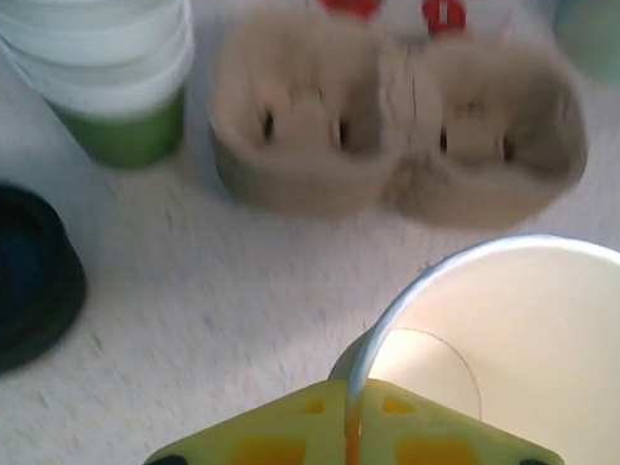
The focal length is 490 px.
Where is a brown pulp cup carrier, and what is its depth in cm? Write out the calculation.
Position in the image: (397, 132)
Edge pixels: (211, 100), (587, 142)
Apparent span = sqrt((587 - 211)^2 + (142 - 100)^2) = 378 px
True span ≈ 21.0 cm
Depth = focal length * true span / apparent span = 490 * 21.0 / 378 = 27.2 cm
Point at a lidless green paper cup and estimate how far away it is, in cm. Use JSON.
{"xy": [573, 353], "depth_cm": 12.8}
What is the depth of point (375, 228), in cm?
35.4
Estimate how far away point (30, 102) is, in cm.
33.3
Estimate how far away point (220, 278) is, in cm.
31.7
